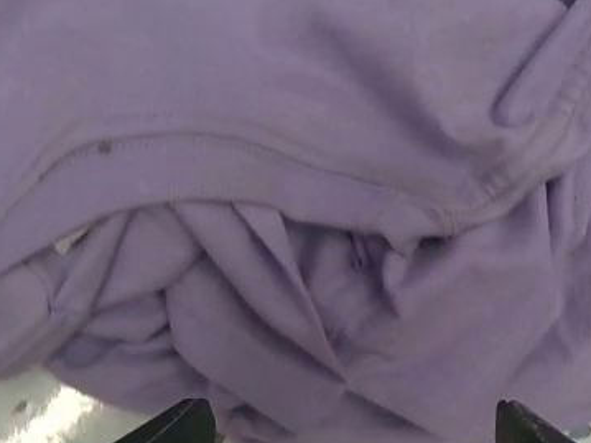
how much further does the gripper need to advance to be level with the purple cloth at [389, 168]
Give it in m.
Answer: 0.080 meters
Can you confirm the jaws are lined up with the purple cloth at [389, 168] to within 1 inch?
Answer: yes
